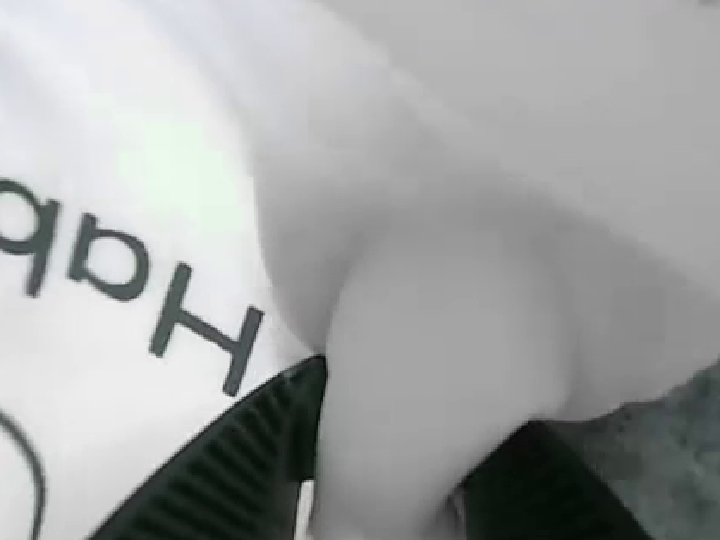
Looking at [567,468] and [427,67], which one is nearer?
[567,468]

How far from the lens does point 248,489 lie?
0.11 meters

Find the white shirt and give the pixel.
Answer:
[384,105]

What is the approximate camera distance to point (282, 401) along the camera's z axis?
131 millimetres

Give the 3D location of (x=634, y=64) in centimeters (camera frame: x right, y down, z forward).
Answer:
(4.9, -3.7, 13.6)

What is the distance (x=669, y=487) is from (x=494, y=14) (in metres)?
0.11

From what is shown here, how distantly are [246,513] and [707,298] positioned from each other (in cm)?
9.4

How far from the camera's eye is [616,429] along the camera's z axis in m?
0.16

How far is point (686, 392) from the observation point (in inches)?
6.19

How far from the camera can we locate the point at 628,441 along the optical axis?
0.16 meters

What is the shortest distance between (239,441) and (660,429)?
0.09 meters

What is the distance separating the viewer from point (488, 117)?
0.14m

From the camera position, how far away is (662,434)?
6.39 inches

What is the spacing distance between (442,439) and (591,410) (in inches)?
1.87

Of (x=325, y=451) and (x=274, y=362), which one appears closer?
(x=325, y=451)

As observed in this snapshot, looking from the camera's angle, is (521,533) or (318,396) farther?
(318,396)

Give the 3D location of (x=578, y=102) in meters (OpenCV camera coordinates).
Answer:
(0.040, -0.030, 0.139)

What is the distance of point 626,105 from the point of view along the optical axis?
13.8 cm
